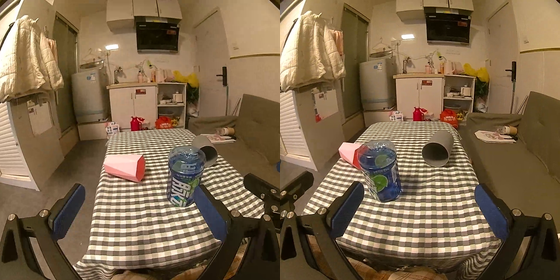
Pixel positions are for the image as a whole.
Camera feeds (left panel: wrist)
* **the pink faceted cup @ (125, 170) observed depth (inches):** 12.1
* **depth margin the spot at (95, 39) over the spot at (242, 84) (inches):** 33.3
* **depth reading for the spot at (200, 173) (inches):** 8.4
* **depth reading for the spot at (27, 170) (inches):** 32.4
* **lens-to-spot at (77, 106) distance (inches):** 73.2
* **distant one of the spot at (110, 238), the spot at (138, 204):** spot at (138, 204)
